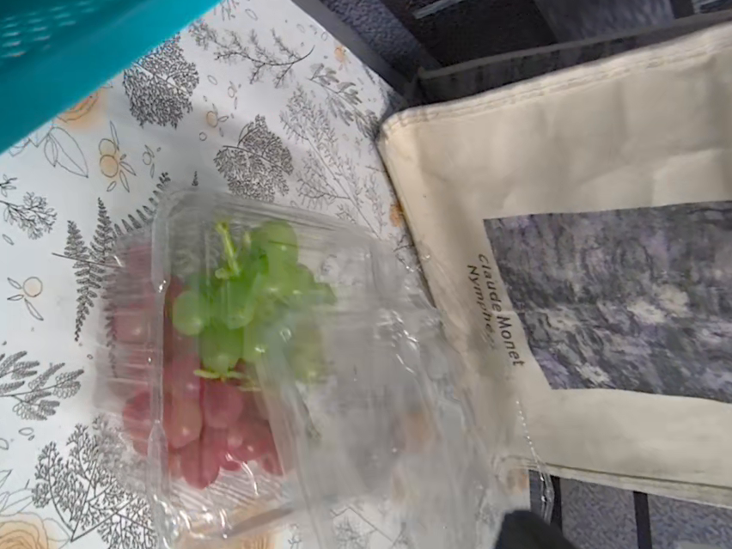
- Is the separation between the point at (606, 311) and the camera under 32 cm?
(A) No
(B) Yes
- A
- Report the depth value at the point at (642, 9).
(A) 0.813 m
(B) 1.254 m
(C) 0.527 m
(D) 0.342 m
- C
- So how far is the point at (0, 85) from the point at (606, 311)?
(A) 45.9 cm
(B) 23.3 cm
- A
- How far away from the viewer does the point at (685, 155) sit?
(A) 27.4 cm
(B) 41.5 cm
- B
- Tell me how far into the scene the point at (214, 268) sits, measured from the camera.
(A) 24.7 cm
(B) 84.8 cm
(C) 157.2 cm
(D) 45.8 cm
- A
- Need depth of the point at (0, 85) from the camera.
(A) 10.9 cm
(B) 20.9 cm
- A
